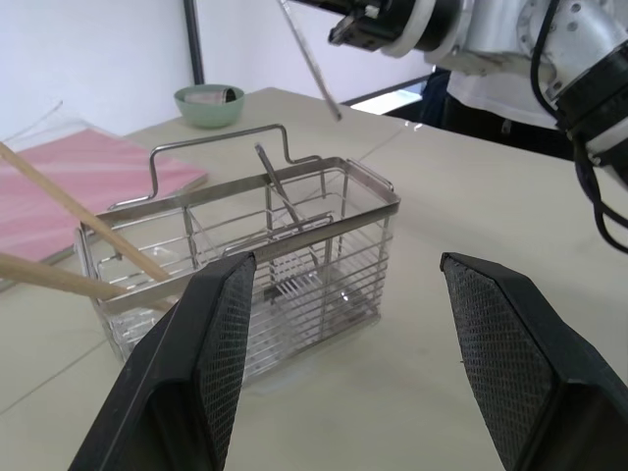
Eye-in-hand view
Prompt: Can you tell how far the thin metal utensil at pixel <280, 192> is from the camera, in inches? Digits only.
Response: 11.5

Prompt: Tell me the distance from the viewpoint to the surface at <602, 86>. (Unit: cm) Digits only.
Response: 25.1

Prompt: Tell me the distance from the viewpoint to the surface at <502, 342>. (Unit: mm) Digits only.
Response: 72

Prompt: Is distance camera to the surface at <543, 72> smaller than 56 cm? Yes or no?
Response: Yes

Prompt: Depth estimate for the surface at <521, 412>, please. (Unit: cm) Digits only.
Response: 6.6

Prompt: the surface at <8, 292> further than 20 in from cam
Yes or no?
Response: No

